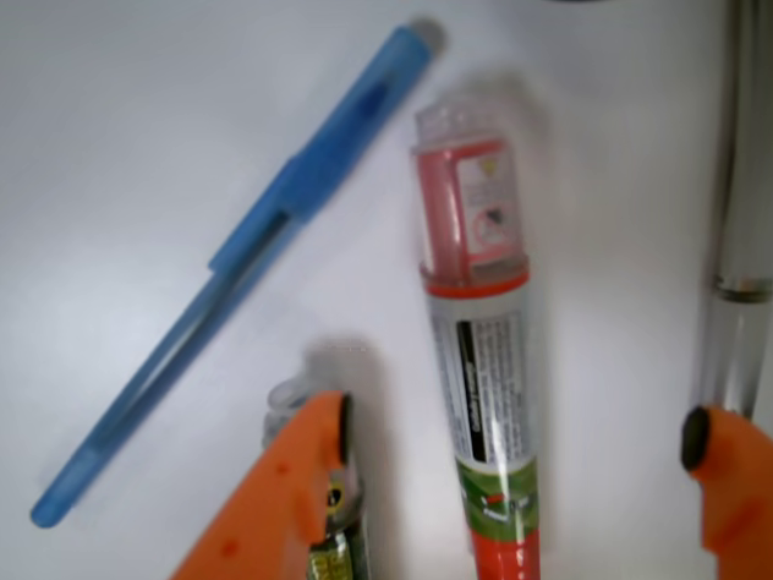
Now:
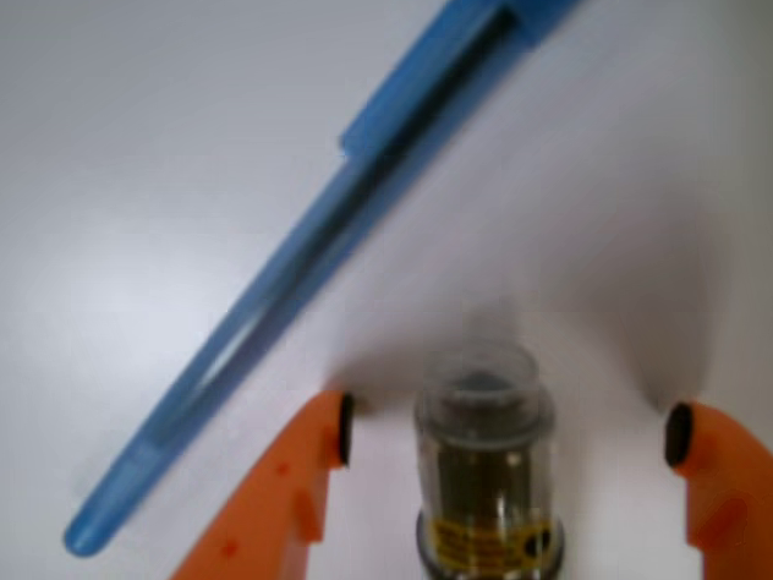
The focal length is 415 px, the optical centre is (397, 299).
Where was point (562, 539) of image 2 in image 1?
[345, 498]
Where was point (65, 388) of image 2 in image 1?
[36, 414]
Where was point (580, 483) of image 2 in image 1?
[382, 469]
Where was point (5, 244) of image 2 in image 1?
[1, 323]
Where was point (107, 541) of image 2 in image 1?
[62, 518]
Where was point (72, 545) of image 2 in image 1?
[38, 520]
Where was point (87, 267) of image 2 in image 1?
[53, 337]
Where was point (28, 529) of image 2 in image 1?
[5, 515]
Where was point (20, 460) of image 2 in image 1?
[3, 464]
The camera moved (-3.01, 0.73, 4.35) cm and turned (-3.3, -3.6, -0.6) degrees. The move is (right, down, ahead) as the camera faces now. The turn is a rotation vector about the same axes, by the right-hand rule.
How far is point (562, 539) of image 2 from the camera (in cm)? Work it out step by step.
Same point in image 1: (345, 498)
Lens distortion: small
With the camera's turn undone = (345, 498) rotated by (3.3, 3.6, 0.6) degrees = (370, 468)
Disparity in x = 370 − 562 = -192 px
Pixels from centre = 370 − 397 = -27 px
Depth = (focal length × move right − pixels from centre × move ahead) / disparity = (415 × (-3.01) − (-27) × 4.35) / (-192) = (-1249.15 − (-117.45)) / (-192) = -1131.7 / (-192) = 5.9 cm
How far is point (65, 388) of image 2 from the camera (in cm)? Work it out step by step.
Same point in image 1: (36, 414)
Lens distortion: small
With the camera's turn undone = (36, 414) rotated by (3.3, 3.6, 0.6) degrees = (83, 380)
Disparity in x = 83 − 65 = 18 px
Pixels from centre = 83 − 397 = -314 px
Depth = (focal length × move right − pixels from centre × move ahead) / disparity = (415 × (-3.01) − (-314) × 4.35) / 18 = (-1249.15 − (-1365.9)) / 18 = 116.75 / 18 = 6.5 cm
